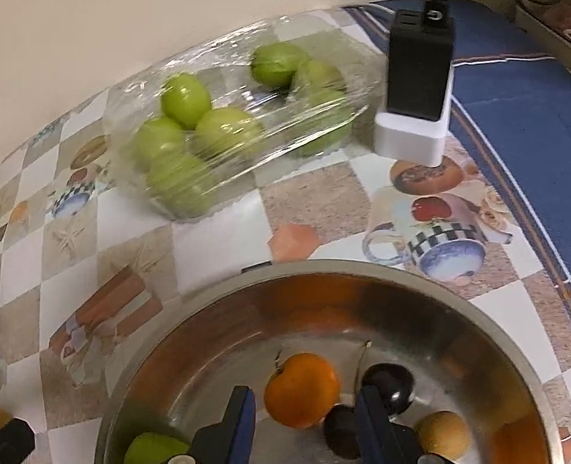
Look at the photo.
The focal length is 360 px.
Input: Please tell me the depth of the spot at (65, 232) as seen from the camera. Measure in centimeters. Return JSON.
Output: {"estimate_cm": 27.1}
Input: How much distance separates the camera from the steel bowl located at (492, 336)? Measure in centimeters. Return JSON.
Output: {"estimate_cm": 13.8}
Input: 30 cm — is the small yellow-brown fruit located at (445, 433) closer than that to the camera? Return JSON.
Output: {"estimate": true}
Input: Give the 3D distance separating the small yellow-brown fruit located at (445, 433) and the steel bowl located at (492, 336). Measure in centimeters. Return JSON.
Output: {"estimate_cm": 4.9}
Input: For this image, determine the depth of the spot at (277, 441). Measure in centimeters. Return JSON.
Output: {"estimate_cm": 16.1}
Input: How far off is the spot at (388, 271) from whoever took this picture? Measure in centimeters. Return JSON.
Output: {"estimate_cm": 16.5}
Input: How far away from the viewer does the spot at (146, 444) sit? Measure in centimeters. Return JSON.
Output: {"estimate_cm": 14.4}
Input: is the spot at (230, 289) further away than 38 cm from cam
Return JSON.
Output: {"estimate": false}
